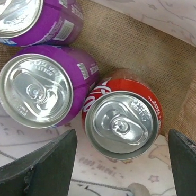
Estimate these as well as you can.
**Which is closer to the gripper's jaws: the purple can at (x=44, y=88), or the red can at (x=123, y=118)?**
red can

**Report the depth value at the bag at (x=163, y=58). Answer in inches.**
9.7

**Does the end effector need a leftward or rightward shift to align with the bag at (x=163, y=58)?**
right

